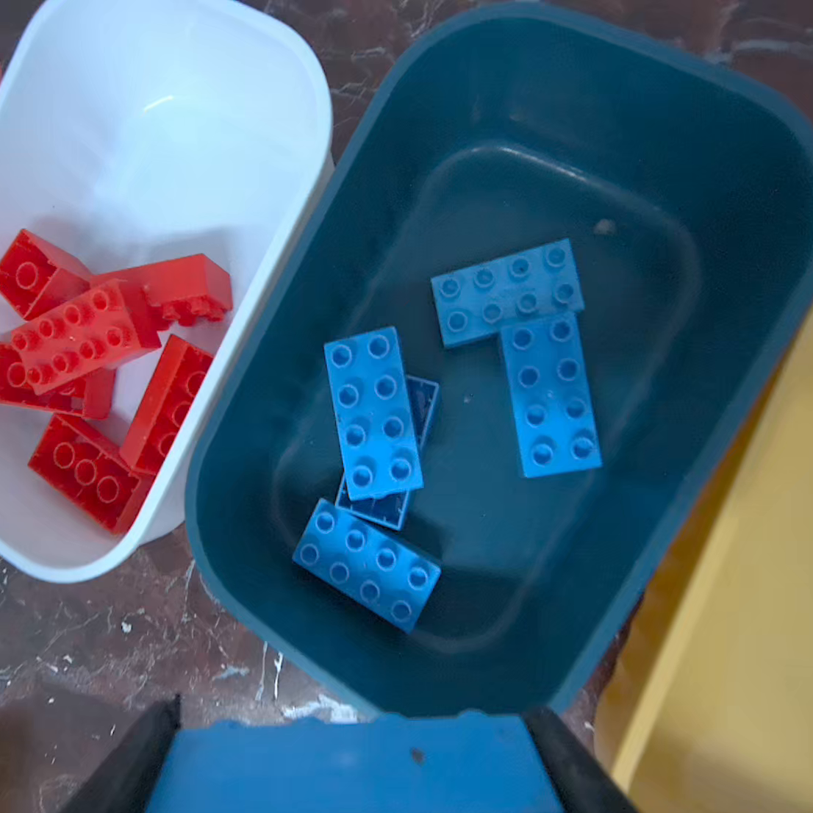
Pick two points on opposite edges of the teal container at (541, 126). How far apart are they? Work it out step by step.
Actual size ≈ 16.3 cm
Edge pixels: (295, 251), (709, 475)
Size in pixels = √((709 − 295)² + (475 − 251)²) = 471 px
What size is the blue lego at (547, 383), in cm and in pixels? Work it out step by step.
Actual size ≈ 6.3 cm
Edge pixels: (536, 319), (563, 472)
Size in pixels = √((563 − 536)² + (472 − 319)²) = 155 px
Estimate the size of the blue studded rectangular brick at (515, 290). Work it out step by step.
Actual size ≈ 6.3 cm
Edge pixels: (437, 313), (576, 274)
Size in pixels = √((576 − 437)² + (313 − 274)²) = 144 px
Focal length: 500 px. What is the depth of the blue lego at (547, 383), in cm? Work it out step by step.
Depth = focal length × actual size / size in pixels = 500 × 6.3 / 155 = 20.3 cm
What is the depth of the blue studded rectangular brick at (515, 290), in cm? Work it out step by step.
Depth = focal length × actual size / size in pixels = 500 × 6.3 / 144 = 21.9 cm
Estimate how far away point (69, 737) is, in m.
0.285
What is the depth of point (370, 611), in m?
0.238
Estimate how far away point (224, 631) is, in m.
0.267
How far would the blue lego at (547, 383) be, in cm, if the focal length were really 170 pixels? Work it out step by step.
Depth = focal length × actual size / size in pixels = 170 × 6.3 / 155 = 6.9 cm
